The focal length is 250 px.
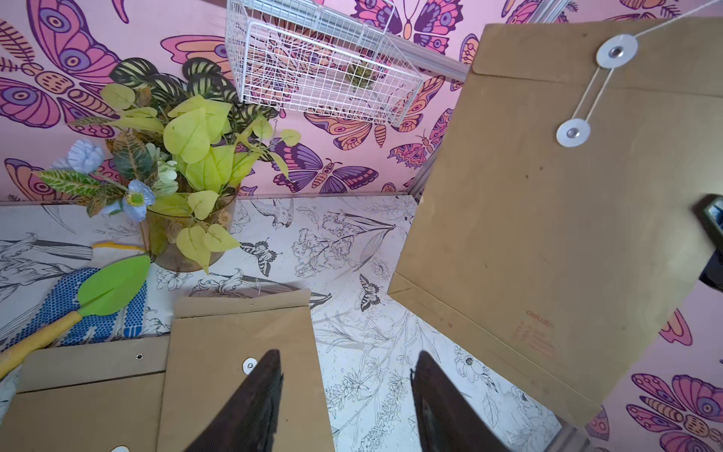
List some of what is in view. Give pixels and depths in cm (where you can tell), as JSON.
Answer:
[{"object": "blue glove", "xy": [66, 309], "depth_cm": 37.7}, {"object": "green trowel", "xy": [109, 285], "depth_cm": 40.7}, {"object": "white string", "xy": [586, 93]}]

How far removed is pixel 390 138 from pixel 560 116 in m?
0.548

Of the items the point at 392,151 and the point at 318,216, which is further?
the point at 392,151

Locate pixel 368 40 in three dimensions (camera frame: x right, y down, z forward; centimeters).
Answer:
(3.5, -31.0, 46.5)

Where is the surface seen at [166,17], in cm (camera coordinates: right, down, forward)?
(-25.8, -27.1, 35.8)

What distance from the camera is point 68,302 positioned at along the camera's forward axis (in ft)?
1.254

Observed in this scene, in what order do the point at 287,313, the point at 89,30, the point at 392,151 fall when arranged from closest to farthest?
1. the point at 89,30
2. the point at 287,313
3. the point at 392,151

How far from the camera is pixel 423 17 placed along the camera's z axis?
0.514 m

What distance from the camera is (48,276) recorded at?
0.394 metres

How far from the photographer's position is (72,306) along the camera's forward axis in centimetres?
38.2

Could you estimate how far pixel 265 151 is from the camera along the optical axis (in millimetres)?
418

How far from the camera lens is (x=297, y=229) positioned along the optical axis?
639mm

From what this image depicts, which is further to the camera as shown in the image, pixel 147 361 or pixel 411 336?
pixel 411 336

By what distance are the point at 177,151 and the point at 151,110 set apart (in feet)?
0.184

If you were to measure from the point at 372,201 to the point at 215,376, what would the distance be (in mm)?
591

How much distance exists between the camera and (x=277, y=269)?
1.823 feet

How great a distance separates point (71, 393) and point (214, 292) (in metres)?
0.203

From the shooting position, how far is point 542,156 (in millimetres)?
219
